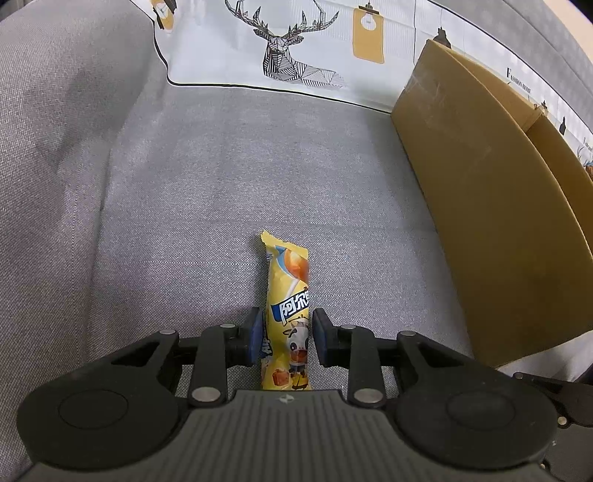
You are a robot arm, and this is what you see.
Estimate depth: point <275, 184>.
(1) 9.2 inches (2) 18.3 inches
1
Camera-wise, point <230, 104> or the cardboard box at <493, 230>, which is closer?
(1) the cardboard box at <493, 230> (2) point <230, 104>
1
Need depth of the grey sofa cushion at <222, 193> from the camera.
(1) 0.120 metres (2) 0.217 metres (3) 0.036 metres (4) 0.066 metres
2
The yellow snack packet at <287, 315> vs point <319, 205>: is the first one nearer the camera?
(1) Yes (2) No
1
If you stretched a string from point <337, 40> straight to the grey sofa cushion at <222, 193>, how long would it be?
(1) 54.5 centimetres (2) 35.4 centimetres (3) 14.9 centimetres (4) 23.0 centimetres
2
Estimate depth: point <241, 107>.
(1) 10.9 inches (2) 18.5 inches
1
